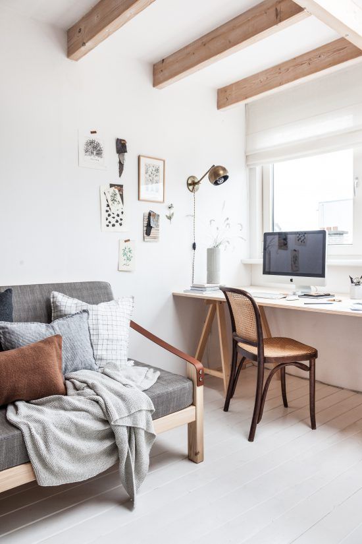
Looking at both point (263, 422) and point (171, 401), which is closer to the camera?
point (171, 401)

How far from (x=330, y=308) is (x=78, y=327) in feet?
4.57

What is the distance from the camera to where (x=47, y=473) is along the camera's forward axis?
5.26 ft

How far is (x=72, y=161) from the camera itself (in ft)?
8.94

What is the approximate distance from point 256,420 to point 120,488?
32.7 inches

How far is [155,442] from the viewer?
236cm

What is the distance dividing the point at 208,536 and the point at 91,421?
62cm

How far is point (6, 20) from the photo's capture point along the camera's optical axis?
7.98 feet

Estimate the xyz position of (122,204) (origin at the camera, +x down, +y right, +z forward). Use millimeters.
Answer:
(-468, -410, 2973)

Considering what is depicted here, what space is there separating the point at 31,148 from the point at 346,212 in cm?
231

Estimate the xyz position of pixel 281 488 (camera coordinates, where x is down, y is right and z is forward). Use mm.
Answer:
(956, 443, 1885)

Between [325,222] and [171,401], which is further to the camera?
[325,222]

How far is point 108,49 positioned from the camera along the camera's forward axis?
2.86 m

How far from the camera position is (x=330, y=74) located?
3184 mm

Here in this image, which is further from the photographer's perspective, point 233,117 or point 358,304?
point 233,117

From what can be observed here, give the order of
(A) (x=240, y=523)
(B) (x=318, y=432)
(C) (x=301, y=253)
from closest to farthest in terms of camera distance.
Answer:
(A) (x=240, y=523), (B) (x=318, y=432), (C) (x=301, y=253)

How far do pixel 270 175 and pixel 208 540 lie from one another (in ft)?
9.83

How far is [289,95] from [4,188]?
2.35 metres

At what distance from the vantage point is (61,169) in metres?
2.68

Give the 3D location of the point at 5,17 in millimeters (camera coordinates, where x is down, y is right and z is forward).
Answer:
(-1445, -998, 2428)

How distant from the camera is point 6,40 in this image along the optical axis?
2.44 metres

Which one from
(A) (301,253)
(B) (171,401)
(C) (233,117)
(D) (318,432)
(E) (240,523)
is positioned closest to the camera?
(E) (240,523)

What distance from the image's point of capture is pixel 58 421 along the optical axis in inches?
66.0
